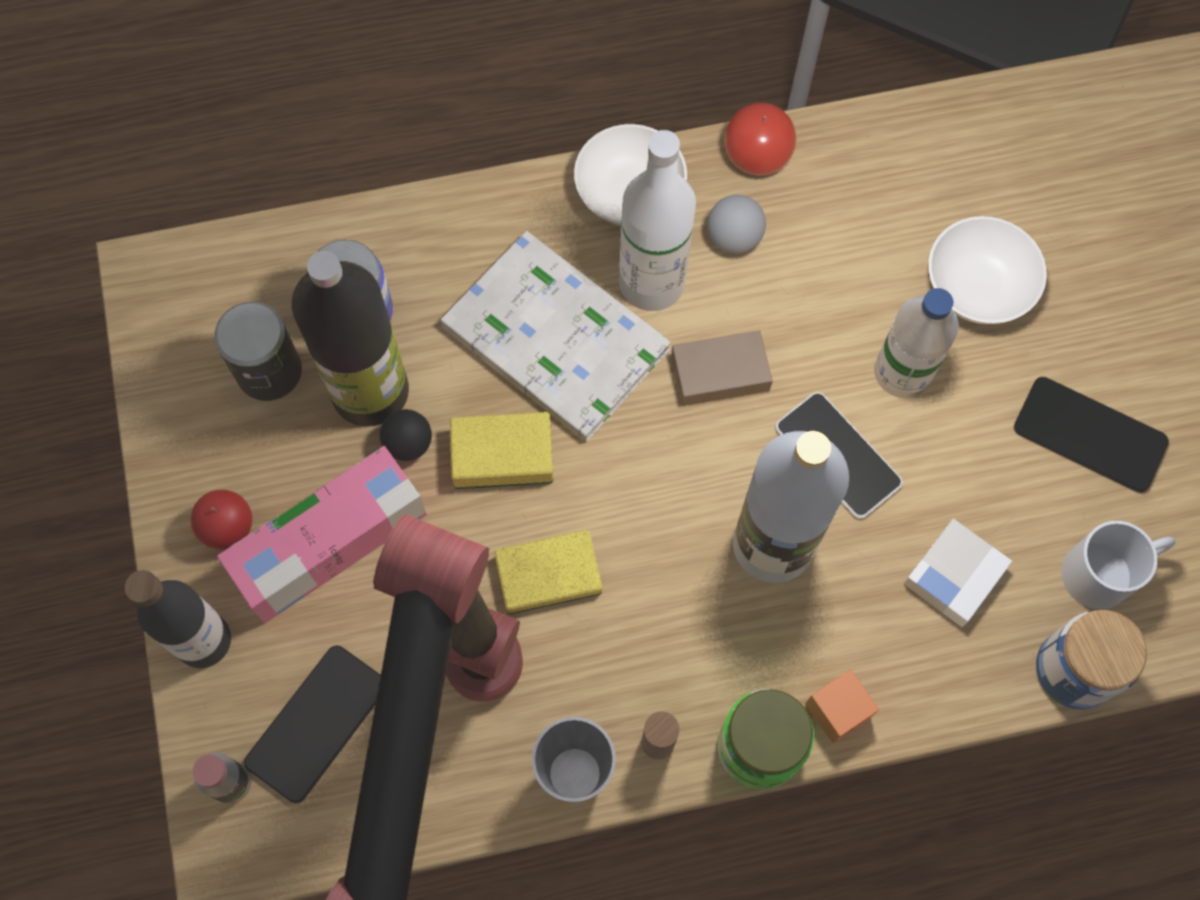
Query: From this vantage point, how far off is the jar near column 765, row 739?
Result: 4.8 ft
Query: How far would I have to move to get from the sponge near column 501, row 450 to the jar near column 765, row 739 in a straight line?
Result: 1.4 ft
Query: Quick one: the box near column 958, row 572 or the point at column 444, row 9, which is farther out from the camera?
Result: the point at column 444, row 9
